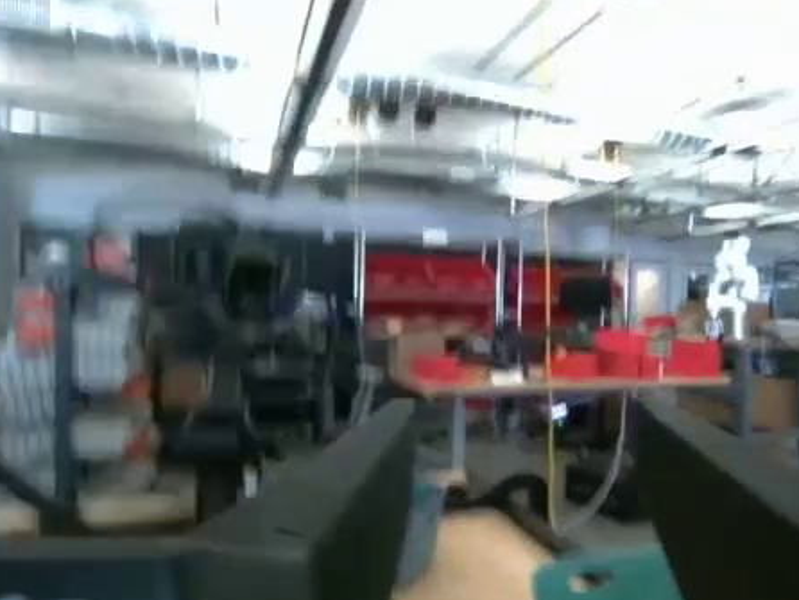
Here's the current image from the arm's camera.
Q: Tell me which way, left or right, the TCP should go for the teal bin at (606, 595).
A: right
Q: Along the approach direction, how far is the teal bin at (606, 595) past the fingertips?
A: approximately 0.272 m
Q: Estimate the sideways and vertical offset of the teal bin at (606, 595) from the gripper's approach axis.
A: 0.103 m to the right / 0.325 m down
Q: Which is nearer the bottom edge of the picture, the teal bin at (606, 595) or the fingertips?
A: the teal bin at (606, 595)
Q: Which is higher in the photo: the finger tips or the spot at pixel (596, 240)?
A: the spot at pixel (596, 240)
